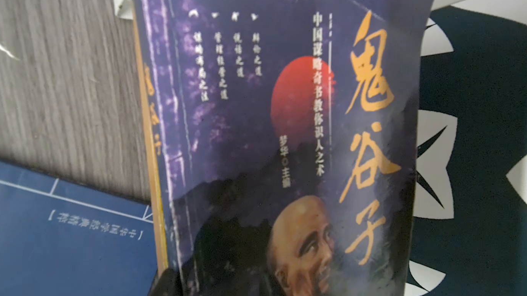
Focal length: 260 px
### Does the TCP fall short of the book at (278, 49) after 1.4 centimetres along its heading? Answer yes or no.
yes

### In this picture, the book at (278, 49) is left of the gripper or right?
right

